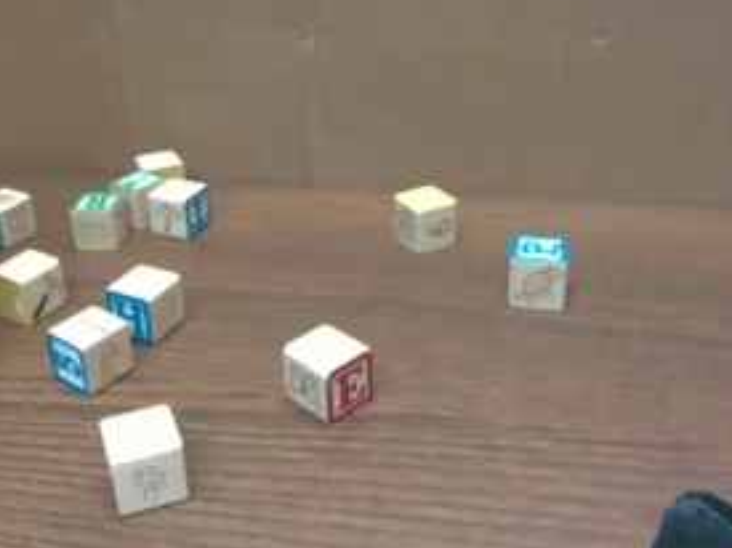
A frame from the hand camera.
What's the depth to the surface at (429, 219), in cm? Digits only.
55.3
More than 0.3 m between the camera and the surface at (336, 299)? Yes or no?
yes
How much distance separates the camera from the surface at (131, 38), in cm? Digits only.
62.9
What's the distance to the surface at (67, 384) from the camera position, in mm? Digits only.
433
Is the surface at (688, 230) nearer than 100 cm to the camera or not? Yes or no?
yes
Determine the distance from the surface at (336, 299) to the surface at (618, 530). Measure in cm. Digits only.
21.0
